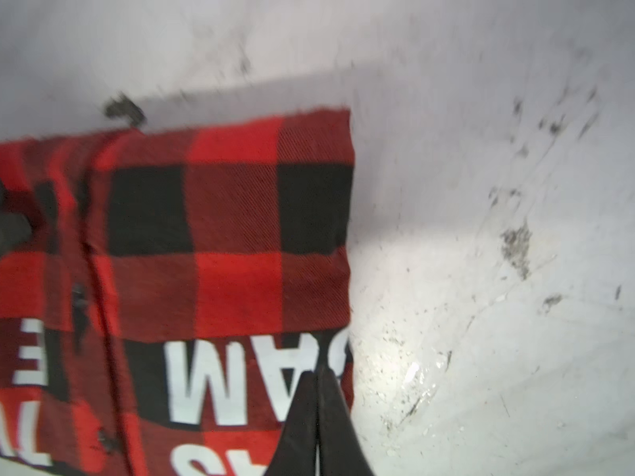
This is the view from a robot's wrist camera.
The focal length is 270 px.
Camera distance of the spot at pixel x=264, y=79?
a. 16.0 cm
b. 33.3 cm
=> a.
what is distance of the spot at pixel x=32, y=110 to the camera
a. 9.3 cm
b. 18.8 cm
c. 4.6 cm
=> b.
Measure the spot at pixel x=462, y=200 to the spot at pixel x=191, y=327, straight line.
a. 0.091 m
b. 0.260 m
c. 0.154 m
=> c.
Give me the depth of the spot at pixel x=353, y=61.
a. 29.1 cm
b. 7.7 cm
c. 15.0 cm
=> c.
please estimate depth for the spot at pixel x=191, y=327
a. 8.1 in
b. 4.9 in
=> b.
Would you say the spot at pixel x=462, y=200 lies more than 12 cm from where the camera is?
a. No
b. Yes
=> b.
